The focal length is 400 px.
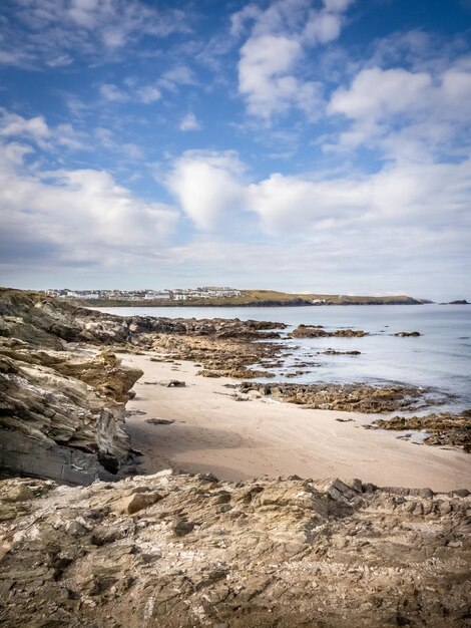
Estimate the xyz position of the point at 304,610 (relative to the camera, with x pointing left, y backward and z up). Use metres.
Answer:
(-0.69, -3.97, -2.96)

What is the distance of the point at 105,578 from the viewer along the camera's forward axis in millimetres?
4645

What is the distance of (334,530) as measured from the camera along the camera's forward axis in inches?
214

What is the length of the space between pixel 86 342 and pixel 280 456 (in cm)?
2393

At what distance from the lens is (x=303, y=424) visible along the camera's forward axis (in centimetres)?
1719

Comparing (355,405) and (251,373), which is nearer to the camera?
(355,405)

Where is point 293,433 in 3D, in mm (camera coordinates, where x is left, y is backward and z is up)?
(-2279, -15703, -4736)

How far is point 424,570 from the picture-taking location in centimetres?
443

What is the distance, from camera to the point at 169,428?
15.3 meters

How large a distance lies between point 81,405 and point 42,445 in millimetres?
2604

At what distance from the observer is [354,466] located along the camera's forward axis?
12.5 meters

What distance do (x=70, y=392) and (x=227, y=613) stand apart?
8615 mm

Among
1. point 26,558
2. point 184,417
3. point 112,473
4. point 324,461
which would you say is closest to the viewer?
point 26,558

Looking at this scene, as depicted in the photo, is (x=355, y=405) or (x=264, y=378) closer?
(x=355, y=405)

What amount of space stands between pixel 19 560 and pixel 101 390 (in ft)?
30.7

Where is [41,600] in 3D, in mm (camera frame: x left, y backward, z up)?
(2099, -4297, -3096)

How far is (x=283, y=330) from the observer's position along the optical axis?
7856cm

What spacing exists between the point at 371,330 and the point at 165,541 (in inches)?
3099

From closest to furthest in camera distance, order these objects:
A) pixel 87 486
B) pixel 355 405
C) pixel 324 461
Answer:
pixel 87 486, pixel 324 461, pixel 355 405

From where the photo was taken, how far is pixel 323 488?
21.5 feet

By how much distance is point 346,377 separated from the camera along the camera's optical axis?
3058 centimetres

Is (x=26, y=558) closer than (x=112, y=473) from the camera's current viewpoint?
Yes

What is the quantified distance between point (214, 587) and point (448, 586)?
2.46 meters
